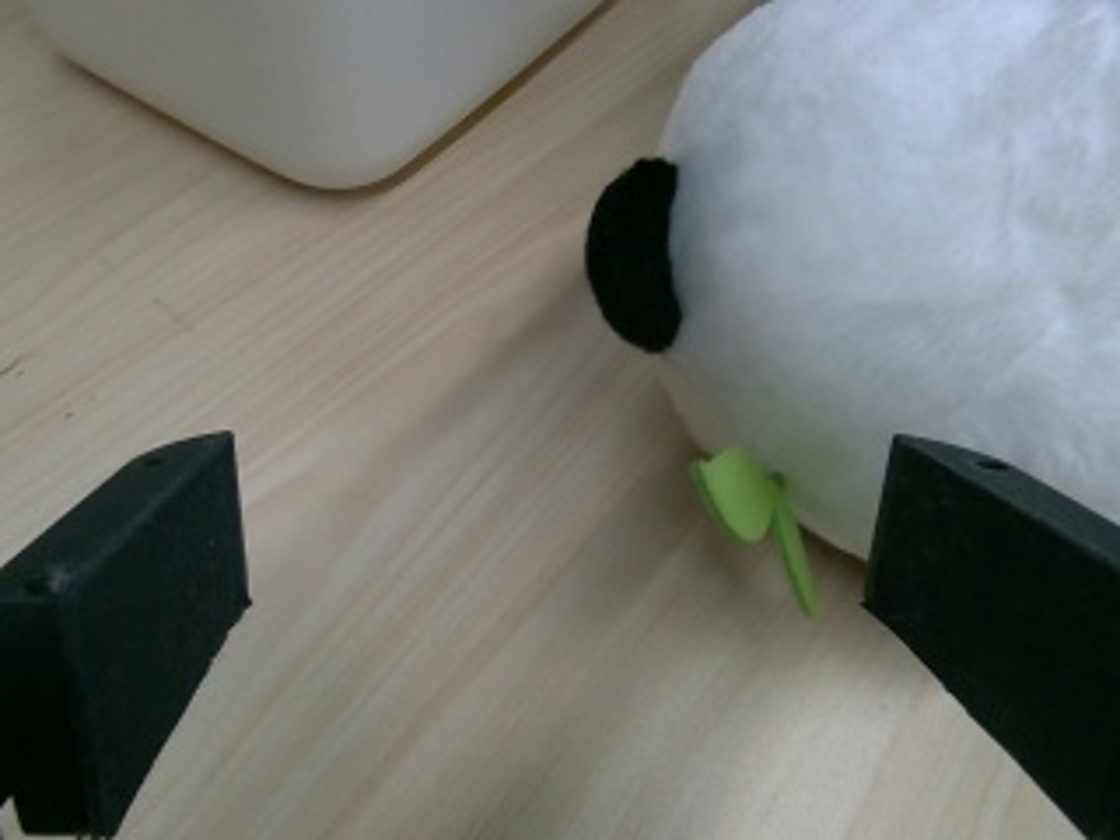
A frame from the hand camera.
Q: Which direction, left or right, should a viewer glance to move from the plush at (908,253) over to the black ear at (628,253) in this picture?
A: left
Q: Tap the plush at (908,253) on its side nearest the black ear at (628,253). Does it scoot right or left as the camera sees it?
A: right
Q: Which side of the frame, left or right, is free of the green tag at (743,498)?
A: left
